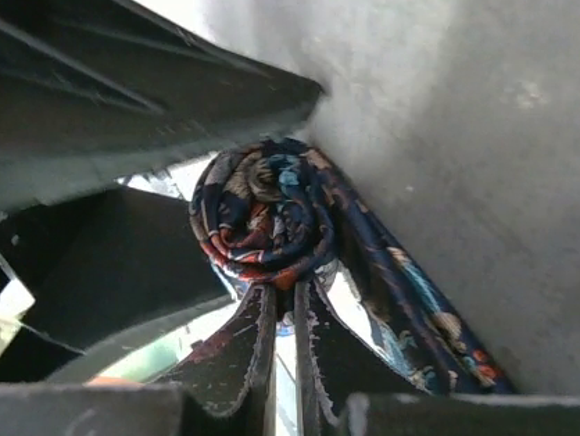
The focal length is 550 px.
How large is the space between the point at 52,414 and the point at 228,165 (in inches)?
4.63

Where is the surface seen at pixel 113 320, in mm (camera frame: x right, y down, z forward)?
(-53, 30, 164)

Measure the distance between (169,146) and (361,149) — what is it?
4.3 cm

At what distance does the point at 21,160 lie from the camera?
10.6cm

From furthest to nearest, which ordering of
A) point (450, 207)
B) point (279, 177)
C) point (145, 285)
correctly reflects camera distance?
point (145, 285) > point (279, 177) > point (450, 207)

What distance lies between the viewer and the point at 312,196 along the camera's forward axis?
0.139m

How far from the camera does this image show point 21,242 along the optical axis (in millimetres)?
164

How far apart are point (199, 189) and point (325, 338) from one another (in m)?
0.065

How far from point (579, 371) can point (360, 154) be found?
6.3cm

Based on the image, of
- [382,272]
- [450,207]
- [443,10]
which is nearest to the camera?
[443,10]

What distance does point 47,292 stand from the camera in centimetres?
17.3

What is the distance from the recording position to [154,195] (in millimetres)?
194

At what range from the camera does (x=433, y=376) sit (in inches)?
4.44

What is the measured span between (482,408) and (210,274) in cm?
14.2

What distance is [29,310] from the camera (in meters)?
0.170

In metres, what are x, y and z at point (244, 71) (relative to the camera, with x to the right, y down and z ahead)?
(-0.010, -0.034, 0.126)

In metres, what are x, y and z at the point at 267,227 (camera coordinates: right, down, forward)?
(-0.006, 0.002, 0.138)

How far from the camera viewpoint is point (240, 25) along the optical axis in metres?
0.159

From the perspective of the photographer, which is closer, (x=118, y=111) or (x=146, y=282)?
(x=118, y=111)

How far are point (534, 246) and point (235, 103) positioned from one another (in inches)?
2.69

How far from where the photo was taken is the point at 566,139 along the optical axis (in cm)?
7.0

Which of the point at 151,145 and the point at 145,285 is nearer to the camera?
the point at 151,145

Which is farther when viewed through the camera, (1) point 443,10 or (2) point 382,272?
(2) point 382,272
